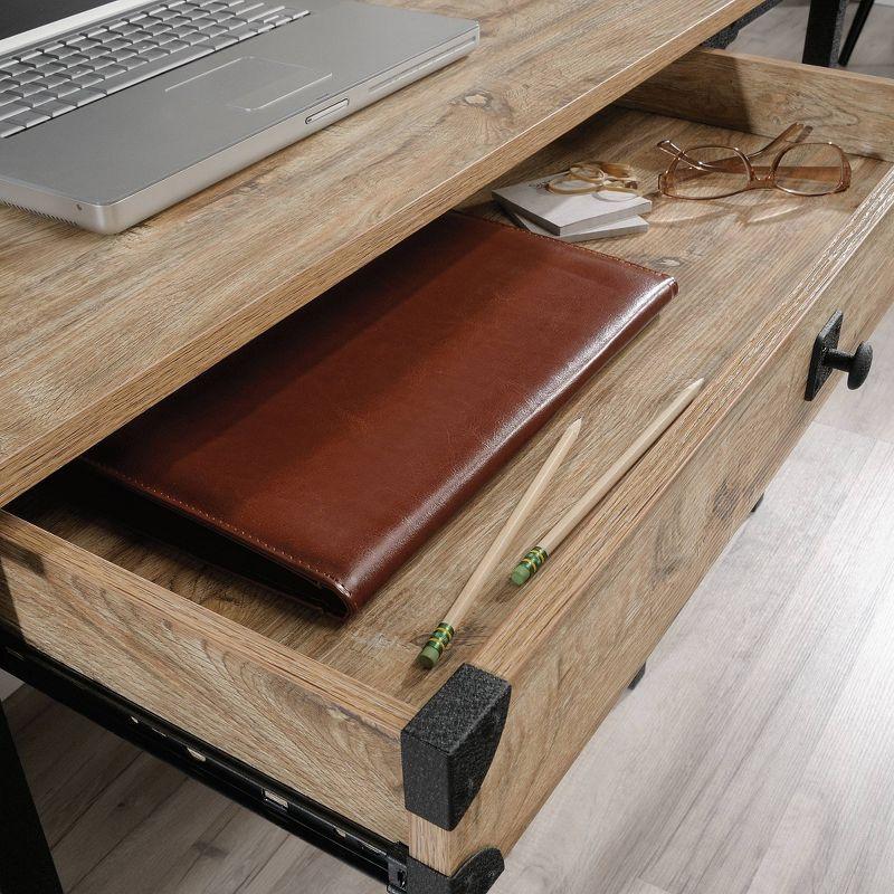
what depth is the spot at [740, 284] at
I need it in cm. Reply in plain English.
Depth: 115.2 centimeters.
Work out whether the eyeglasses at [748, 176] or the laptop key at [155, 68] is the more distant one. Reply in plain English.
The eyeglasses, by depth.
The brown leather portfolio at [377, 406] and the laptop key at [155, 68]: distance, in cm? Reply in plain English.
Best guess: 24.7 centimeters.
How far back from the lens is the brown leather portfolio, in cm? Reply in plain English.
It's about 98.2 centimeters away.
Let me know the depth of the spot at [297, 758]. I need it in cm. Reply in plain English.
It's roughly 80.7 centimeters from the lens.
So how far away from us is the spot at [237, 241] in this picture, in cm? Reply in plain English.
The depth is 89.3 centimeters.
